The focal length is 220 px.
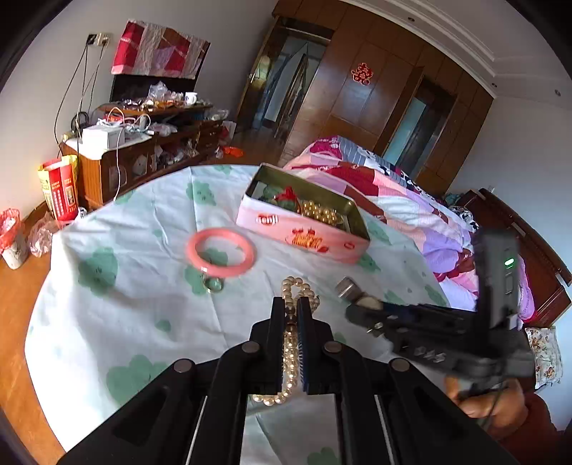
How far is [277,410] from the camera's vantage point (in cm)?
13.2

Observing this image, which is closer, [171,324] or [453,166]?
[171,324]

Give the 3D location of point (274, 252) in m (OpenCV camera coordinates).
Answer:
(-0.018, 0.007, 0.281)

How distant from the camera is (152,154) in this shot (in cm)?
108.8

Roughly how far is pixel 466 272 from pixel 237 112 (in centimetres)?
321.6

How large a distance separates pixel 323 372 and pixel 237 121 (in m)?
3.377

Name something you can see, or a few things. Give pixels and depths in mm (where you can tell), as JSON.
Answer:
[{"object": "bin", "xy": [13, 240]}, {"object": "cluttered wooden cabinet", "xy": [143, 150], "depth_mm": 965}, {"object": "open pink tin", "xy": [304, 236], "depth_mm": 301}, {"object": "patchwork quilt", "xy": [411, 204], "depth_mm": 800}, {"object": "pink bangle", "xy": [221, 252]}, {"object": "small green ring", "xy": [213, 284]}]

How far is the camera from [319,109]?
259.4 centimetres

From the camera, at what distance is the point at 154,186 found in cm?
27.7

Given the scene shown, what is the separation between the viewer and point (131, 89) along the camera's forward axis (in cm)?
82.5

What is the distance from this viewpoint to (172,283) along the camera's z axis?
0.611 ft

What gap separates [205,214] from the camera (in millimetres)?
283

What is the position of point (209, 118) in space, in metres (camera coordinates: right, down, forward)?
(-0.661, -1.067, 1.529)

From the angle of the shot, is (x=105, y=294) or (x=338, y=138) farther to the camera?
(x=338, y=138)

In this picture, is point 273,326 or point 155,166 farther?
point 155,166

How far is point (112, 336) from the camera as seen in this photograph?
0.113 metres

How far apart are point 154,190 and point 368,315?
0.316 metres

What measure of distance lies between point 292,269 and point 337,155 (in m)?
1.251
